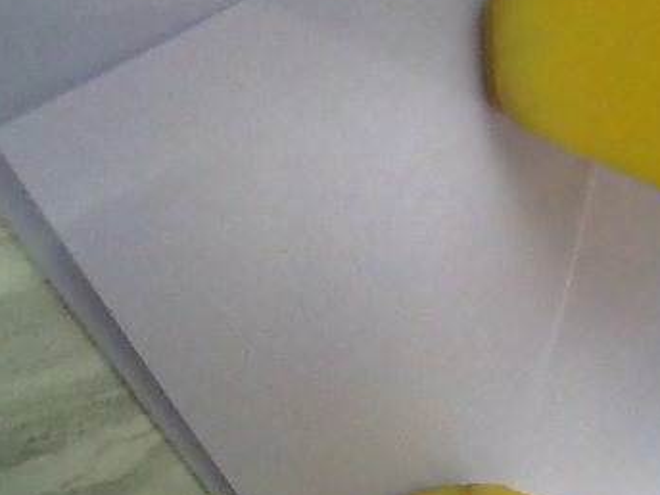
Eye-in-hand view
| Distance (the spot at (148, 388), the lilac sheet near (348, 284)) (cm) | 2.2 |
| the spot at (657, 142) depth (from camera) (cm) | 6.4 |
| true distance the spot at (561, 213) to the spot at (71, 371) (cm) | 5.9 |
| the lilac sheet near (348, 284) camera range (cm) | 8.1 |
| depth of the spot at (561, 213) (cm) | 9.4 |
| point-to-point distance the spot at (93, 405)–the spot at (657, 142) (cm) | 5.6 |
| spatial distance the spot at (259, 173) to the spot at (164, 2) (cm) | 1.7 |
